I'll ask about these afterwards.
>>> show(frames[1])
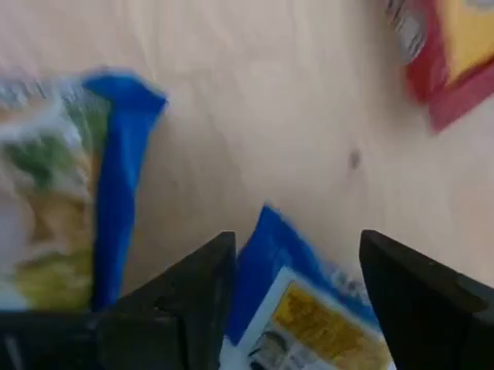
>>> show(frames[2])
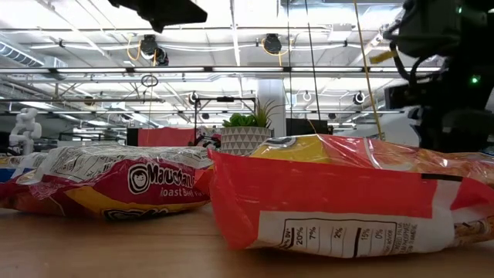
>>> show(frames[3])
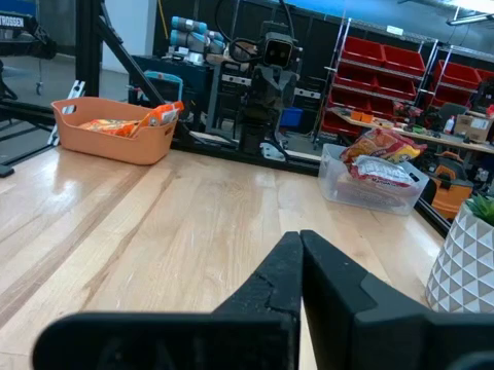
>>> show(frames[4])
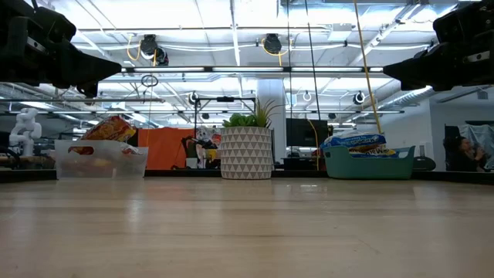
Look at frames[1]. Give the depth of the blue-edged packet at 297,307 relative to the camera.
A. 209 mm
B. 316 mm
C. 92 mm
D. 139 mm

C

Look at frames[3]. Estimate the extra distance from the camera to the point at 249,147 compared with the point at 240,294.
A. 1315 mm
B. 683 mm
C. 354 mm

B

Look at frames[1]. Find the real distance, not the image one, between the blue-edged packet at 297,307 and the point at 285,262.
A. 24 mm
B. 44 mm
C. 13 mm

C

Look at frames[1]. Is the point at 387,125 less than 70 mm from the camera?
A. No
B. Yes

A

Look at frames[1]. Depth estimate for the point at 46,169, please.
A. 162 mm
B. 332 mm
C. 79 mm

C

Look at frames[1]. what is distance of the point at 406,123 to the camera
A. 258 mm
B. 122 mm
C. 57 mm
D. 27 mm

B

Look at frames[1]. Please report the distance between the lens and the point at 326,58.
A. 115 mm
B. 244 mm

A

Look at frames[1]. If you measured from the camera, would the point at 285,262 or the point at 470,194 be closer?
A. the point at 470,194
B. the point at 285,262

B

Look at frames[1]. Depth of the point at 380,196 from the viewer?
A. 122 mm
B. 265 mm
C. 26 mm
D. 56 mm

A

